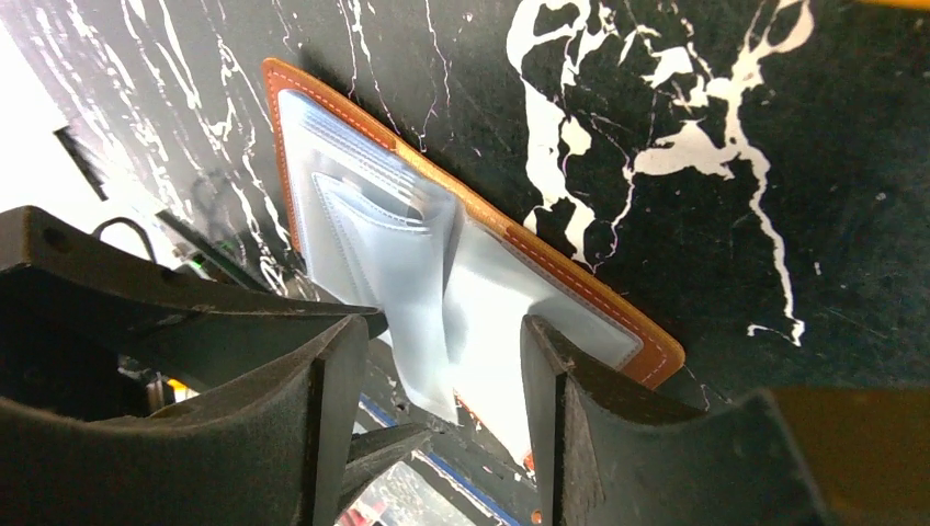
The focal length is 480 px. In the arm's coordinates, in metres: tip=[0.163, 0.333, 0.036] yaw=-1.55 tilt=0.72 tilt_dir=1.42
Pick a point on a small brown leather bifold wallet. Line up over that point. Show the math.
Small brown leather bifold wallet: pixel (415, 251)
Going straight down, the gripper lands at: (473, 295)
Gap right in the image ≈ -0.021 m
Gap up in the image ≈ 0.010 m
Image right, in the arm's axes = (cos(yaw), sin(yaw)) = (cos(-1.55), sin(-1.55)) = (0.021, -1.000)
Image up, in the arm's axes = (-sin(yaw), cos(yaw)) = (1.000, 0.021)
Move = gap right × image right + gap up × image up = -0.021 × (0.021, -1.000) + 0.010 × (1.000, 0.021) = (0.010, 0.021) m
New position = tip + move = (0.163, 0.333) + (0.010, 0.021) = (0.173, 0.354) m
Length of the move = √(0.010² + 0.021²) = 0.023 m
Lined up to begin with (within 0.02 m)? 0.023 ≥ 0.02, so no
